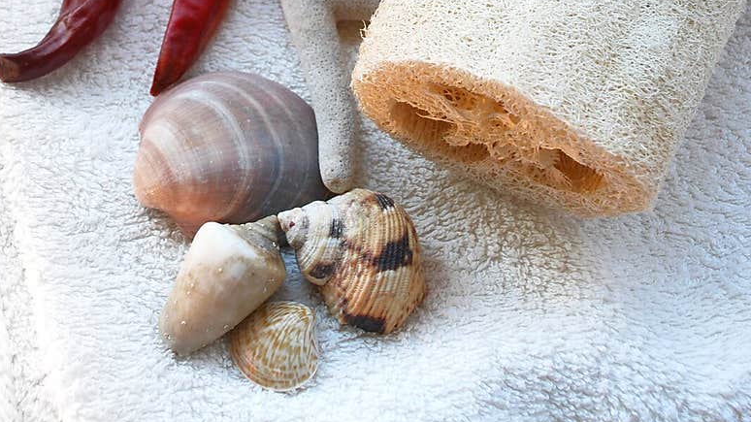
**How far away from the viewer does pixel (737, 380) sit? Report lengths in centimetres. No need to be exact. Leave out the unit.**
51

**At what distance from the camera does pixel (459, 277) appear? Report lengths in centimetres. No need to be exact. Leave out the unit.**
53

**How far off is the seashell located at (226, 151) from whoever took this picture? Report lengths in centimetres. No need to be exact. Leave out the unit.**
53

**Has pixel (305, 381) got more than 80 centimetres of space between it and the camera? Return a boolean.**
False

**How far apart are pixel (459, 277) and the seashell located at (226, 151) in real space, point to point? Report lengths in centimetres. No need to be exact. Leave out the unit.**
8

